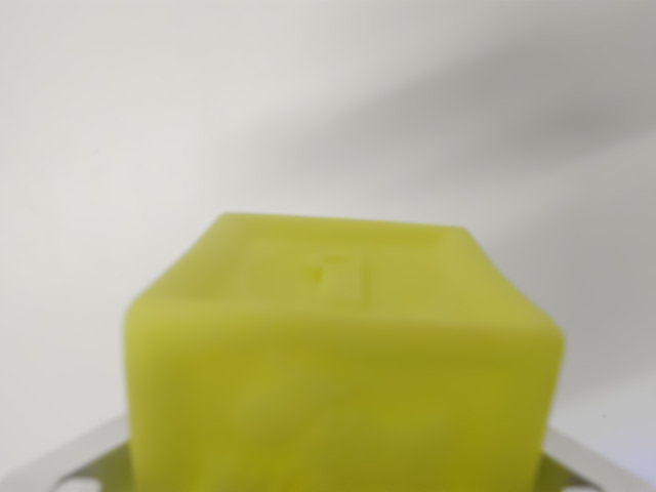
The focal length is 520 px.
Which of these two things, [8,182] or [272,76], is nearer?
[272,76]

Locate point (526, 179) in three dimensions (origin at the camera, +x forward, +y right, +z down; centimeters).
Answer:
(31.4, 11.4, -4.1)

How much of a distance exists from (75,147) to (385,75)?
0.19m

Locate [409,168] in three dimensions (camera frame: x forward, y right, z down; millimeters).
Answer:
(312, 44, -48)

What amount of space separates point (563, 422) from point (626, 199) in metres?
0.16

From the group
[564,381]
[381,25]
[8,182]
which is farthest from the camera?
[564,381]

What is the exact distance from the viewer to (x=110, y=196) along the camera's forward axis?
319 millimetres

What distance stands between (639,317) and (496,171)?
0.14 meters

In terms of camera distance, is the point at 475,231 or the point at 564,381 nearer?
the point at 475,231

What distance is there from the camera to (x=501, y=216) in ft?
1.05

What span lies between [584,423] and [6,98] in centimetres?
42.4

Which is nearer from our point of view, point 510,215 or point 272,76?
point 272,76

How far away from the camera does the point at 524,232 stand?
1.061ft

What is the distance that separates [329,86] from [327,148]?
0.114ft

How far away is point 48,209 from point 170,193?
0.251ft

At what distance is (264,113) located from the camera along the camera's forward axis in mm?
303

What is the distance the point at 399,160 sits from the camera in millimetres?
310

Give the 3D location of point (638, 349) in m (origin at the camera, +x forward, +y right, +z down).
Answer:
(0.347, 0.200, 0.067)

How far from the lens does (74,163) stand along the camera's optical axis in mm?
313

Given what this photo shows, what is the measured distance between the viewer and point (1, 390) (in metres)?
0.36

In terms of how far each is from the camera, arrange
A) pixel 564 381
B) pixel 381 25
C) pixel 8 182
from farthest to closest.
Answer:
pixel 564 381 → pixel 8 182 → pixel 381 25

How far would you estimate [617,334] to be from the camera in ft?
1.13

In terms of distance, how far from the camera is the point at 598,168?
0.31 metres
